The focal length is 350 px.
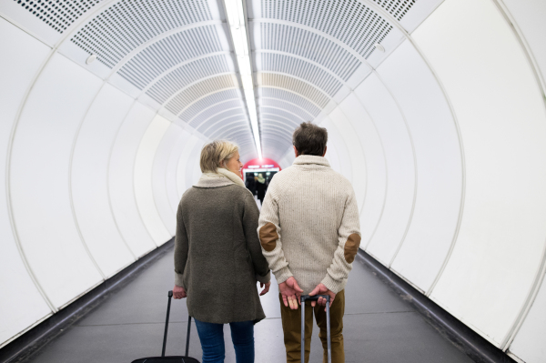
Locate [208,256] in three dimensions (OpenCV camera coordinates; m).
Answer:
(-0.44, 0.51, 2.41)

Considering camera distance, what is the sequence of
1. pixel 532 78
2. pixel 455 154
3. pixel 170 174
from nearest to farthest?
1. pixel 532 78
2. pixel 455 154
3. pixel 170 174

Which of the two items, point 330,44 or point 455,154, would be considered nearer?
point 455,154

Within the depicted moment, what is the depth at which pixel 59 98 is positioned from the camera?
4789 millimetres

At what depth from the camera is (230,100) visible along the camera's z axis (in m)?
11.5

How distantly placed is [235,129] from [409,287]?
12.6m

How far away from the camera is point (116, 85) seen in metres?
6.16

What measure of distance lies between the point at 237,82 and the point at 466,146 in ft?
21.9

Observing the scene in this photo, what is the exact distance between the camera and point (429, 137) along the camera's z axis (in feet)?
16.7

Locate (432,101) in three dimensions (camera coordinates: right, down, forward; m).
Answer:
(2.14, -1.07, 4.71)

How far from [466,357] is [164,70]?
6.87 meters

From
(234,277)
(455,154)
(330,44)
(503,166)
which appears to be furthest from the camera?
(330,44)

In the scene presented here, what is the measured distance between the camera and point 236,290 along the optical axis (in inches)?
95.2

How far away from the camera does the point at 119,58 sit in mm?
5676

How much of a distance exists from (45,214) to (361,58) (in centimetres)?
547

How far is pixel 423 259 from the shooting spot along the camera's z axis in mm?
5164

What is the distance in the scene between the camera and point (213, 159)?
8.34ft

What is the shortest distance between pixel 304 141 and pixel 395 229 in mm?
4659

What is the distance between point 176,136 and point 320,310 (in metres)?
9.51

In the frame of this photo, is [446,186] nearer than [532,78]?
No

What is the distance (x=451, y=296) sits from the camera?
167 inches

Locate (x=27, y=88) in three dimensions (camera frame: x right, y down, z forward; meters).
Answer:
(-2.91, -1.10, 4.17)
